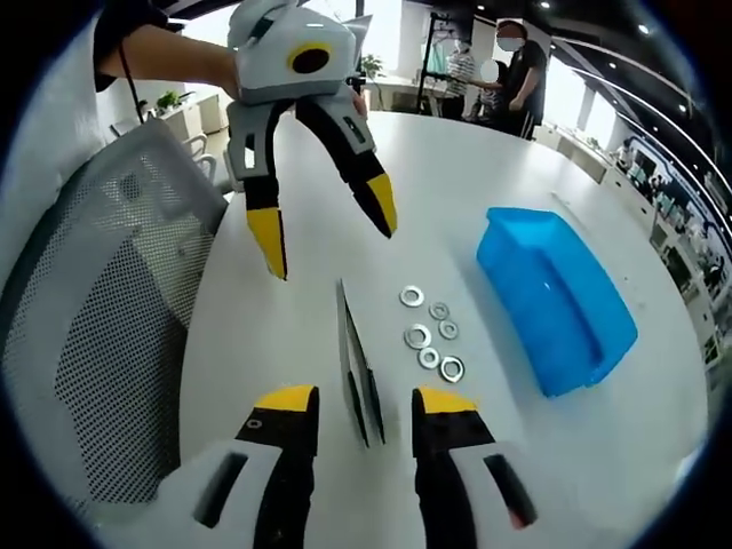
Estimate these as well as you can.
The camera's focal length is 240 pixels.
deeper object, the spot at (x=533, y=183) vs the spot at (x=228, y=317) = The spot at (x=533, y=183)
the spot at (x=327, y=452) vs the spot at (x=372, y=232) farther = The spot at (x=372, y=232)
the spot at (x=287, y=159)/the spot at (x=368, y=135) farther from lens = The spot at (x=287, y=159)
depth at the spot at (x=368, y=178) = 16.8 cm
